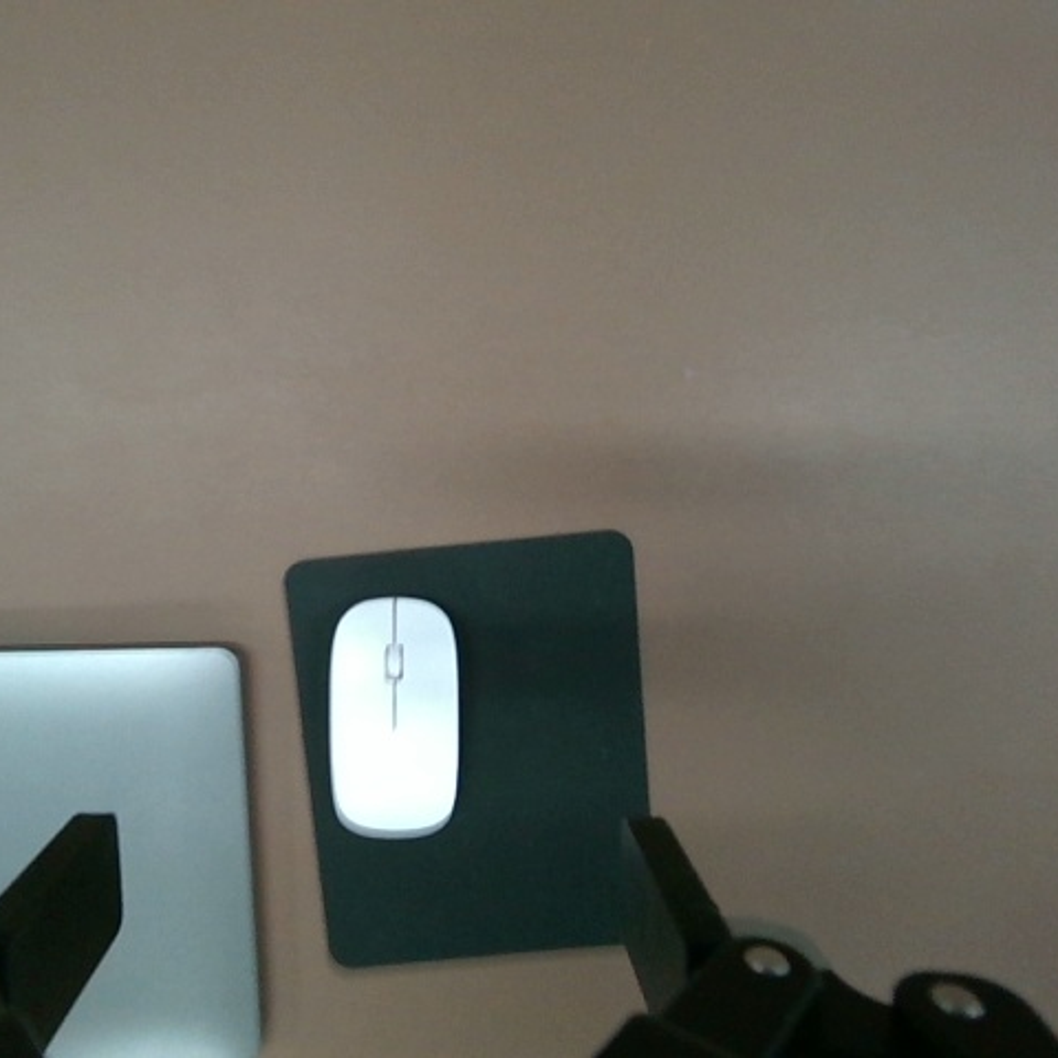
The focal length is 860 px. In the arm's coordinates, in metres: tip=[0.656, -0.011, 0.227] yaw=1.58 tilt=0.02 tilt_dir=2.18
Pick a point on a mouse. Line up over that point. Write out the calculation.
Mouse: pixel (395, 666)
Going straight down, the gripper lands at: (395, 634)
Offset right in the image ≈ 0.000 m
Offset up in the image ≈ -0.015 m
Image right, in the arm's axes = (cos(yaw), sin(yaw)) = (cos(1.58), sin(1.58)) = (-0.009, 1.000)
Image up, in the arm's axes = (-sin(yaw), cos(yaw)) = (-1.000, -0.009)
Move = offset right × image right + offset up × image up = 0.000 × (-0.009, 1.000) + (-0.015) × (-1.000, -0.009) = (0.015, 0.000) m
New position = tip + move = (0.656, -0.011) + (0.015, 0.000) = (0.671, -0.011) m
Distance to move = √(0.015² + 0.000²) = 0.015 m
Lined up to begin with (within 0.02 m)? 0.015 < 0.02, so yes
